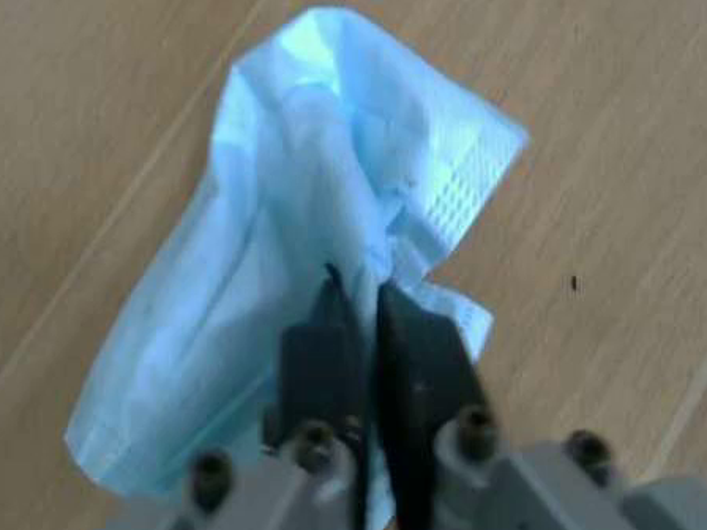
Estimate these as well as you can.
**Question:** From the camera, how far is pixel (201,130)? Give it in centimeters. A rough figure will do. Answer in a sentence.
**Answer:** From the lens, pixel (201,130) is about 15cm away.

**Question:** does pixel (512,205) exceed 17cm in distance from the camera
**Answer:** nope

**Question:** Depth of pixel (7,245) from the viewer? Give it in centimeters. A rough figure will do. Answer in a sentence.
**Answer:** Relative to the camera, pixel (7,245) sits at a depth of 14cm.

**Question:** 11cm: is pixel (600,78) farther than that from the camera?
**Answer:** yep

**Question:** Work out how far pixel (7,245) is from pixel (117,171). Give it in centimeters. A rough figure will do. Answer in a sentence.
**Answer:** The straight-line distance between pixel (7,245) and pixel (117,171) is 4cm.

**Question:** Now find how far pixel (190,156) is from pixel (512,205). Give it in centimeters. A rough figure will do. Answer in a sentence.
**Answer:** The straight-line distance between pixel (512,205) and pixel (190,156) is 9cm.

